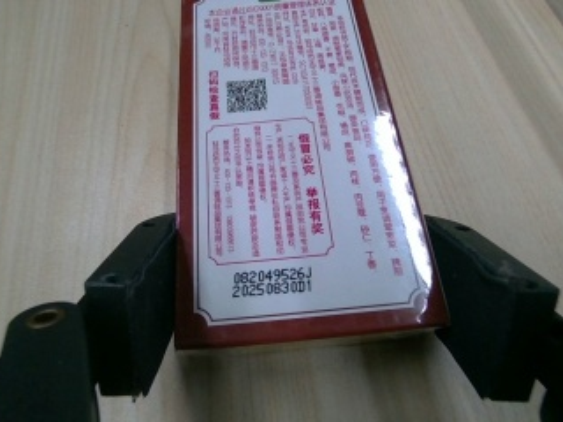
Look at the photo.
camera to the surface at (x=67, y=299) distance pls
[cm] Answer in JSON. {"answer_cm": 10.8}
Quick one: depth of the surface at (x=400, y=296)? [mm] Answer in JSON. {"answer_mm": 75}
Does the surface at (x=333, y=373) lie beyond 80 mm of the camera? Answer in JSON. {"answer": true}
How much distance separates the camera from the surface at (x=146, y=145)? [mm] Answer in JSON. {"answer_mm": 131}
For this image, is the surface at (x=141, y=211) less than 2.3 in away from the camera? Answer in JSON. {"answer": false}
